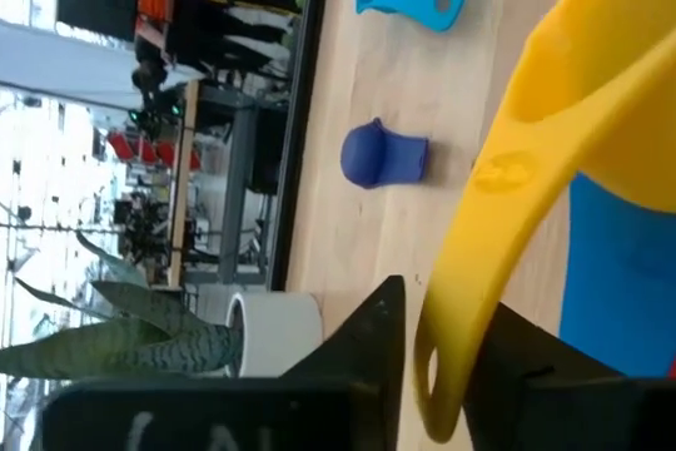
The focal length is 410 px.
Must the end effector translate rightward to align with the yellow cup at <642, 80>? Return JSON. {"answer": true}
